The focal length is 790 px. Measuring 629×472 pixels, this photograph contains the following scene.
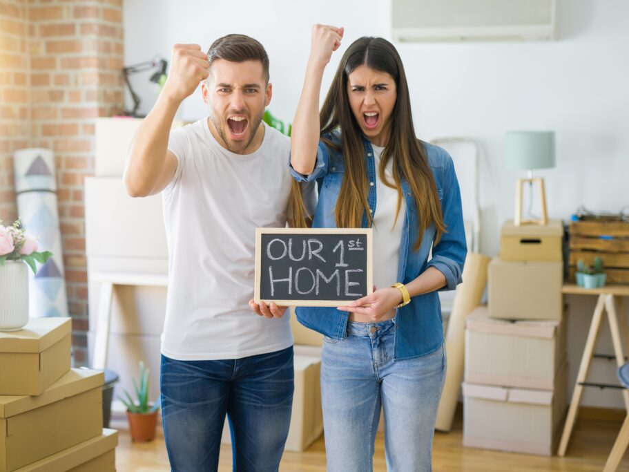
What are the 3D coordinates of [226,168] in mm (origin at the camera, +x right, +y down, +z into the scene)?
(-215, -163, 1929)

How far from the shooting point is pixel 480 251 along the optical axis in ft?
13.9

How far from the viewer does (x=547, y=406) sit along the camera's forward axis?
361 cm

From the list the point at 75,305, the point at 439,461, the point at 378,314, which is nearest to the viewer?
the point at 378,314

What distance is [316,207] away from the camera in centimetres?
201

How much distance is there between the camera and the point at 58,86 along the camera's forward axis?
4341 mm

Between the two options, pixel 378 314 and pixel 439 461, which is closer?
pixel 378 314

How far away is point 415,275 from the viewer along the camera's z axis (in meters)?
1.94

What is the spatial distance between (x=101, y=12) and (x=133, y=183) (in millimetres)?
2856

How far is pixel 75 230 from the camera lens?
14.3 feet

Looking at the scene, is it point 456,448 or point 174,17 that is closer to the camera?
point 456,448

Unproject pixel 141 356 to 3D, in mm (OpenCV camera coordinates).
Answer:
(-889, 619, 4060)

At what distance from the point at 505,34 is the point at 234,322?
8.65 feet

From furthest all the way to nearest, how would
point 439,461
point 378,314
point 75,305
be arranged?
point 75,305, point 439,461, point 378,314

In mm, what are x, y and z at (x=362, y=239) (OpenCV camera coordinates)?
(112, 8, 1847)

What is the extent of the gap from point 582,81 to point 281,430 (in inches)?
110

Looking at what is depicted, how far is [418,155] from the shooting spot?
1.94 metres

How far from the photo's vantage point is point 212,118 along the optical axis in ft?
6.36

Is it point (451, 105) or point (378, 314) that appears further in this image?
point (451, 105)

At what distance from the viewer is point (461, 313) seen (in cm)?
397

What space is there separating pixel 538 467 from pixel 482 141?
1.66 meters

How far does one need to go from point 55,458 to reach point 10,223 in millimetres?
2022

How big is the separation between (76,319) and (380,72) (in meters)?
3.06
